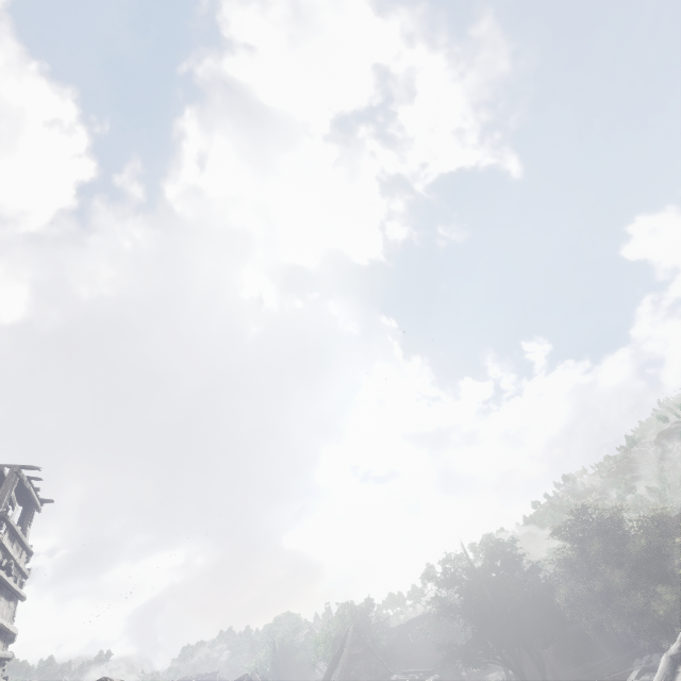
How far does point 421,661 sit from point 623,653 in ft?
61.8

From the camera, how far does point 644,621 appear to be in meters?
19.4

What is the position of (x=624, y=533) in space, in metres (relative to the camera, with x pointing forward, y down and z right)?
(23.20, 13.16, 19.32)

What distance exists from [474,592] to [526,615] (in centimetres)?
390

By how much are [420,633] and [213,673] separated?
120 feet

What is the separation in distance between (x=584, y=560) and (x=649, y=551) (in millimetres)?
4460

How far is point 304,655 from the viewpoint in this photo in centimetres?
5231

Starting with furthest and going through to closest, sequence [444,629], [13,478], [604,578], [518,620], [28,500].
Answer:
[444,629] > [518,620] > [604,578] > [28,500] > [13,478]

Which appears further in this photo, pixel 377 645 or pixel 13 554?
pixel 377 645

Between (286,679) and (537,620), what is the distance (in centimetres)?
4439

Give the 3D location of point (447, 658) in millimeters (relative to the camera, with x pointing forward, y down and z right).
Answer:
(26688, 24894, 8382)

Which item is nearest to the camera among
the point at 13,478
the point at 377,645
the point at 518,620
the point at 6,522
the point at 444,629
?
the point at 6,522

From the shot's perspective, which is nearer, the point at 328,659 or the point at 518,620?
the point at 518,620

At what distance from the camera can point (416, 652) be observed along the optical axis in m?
36.5

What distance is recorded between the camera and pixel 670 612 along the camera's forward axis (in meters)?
18.0

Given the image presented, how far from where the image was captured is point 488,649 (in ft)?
86.3

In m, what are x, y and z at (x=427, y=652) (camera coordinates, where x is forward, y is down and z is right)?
(36.25, 33.25, 9.23)

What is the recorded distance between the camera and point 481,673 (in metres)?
66.2

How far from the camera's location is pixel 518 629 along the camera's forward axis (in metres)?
26.5

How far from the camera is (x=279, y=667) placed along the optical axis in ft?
167

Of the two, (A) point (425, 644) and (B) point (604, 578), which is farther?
(A) point (425, 644)

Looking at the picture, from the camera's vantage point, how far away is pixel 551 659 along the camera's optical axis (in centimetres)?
2159

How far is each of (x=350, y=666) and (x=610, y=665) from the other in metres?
22.0
